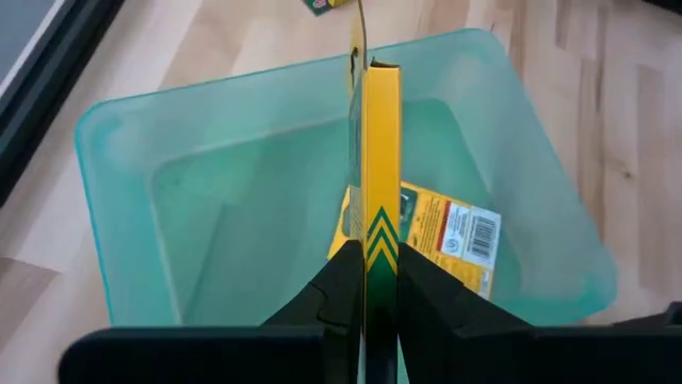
Of the spot at pixel [173, 105] and the spot at pixel [648, 287], which has the smaller depth?
=> the spot at pixel [173, 105]
how far the spot at pixel [72, 190] from the spot at pixel [575, 225]
Measure in m.
=> 0.367m
Let me know the depth of the spot at pixel [208, 146]. Measure in m.
=> 0.244m
Depth of the spot at pixel [72, 190] from the viewer (m)?
=> 0.222m
Work out how far the spot at pixel [575, 225] is from the camera's viewpoint. Measure in m.
=> 0.273m
Please compute the straight-line distance between the spot at pixel [553, 72] and the spot at pixel [648, 287]. Measure in m.
=> 0.196m
Estimate depth: the spot at pixel [145, 70]. Measure in m.
=> 0.253m
